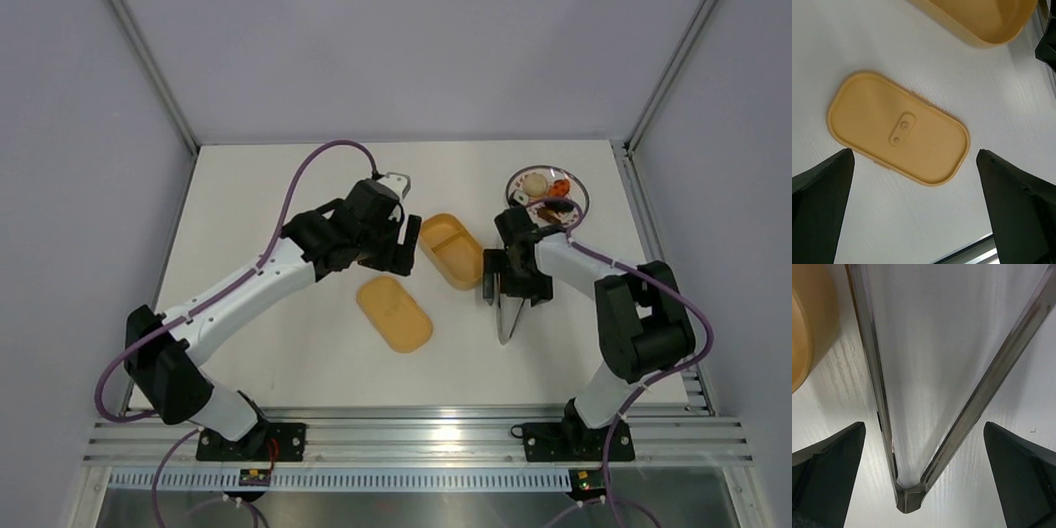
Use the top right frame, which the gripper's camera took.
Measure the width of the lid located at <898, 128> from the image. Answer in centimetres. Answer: Roughly 10.2 centimetres
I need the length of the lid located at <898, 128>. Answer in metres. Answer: Roughly 0.183 metres
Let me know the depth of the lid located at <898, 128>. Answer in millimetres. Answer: Roughly 329 millimetres
